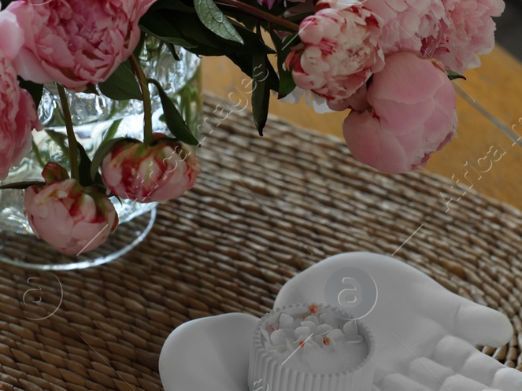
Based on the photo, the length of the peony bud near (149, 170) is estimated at 49 millimetres.
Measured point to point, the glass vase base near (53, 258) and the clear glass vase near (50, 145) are 106 millimetres apart.
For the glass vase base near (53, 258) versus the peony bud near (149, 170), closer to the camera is the peony bud.
